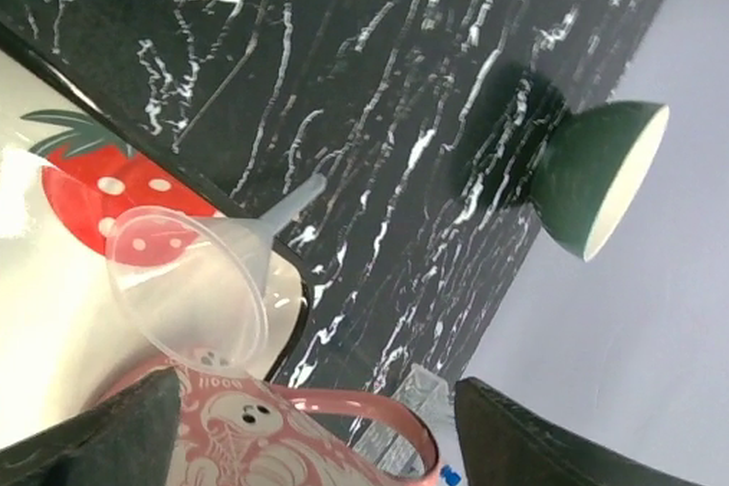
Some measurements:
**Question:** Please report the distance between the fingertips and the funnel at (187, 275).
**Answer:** Measured from the fingertips, the funnel at (187, 275) is 0.098 meters away.

